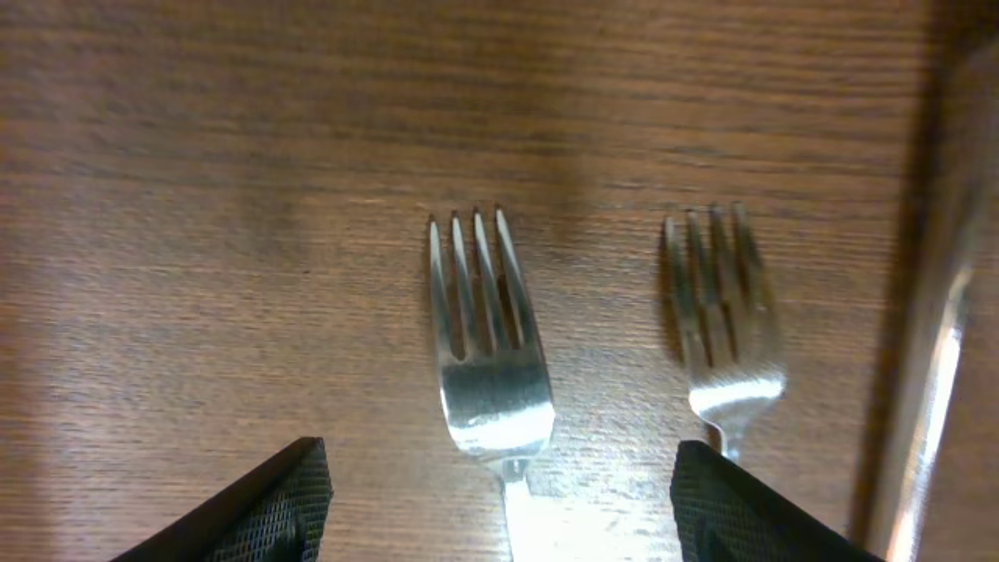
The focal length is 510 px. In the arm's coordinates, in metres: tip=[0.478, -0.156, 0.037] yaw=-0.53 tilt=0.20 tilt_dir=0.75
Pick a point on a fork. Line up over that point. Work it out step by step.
Fork: pixel (494, 381)
Where the gripper would land: (488, 400)
Error right in the image ≈ 0.002 m
Error up in the image ≈ 0.005 m
Image right, in the arm's axes = (cos(yaw), sin(yaw)) = (cos(-0.53), sin(-0.53)) = (0.863, -0.506)
Image up, in the arm's axes = (-sin(yaw), cos(yaw)) = (0.506, 0.863)
Move = error right * image right + error up * image up = 0.002 * (0.863, -0.506) + 0.005 * (0.506, 0.863) = (0.004, 0.003) m
New position = tip + move = (0.478, -0.156) + (0.004, 0.003) = (0.482, -0.153) m
Length of the move = sqrt(0.004^2 + 0.003^2) = 0.005 m
Lined up to begin with (within 0.02 m)? 0.005 < 0.02, so yes
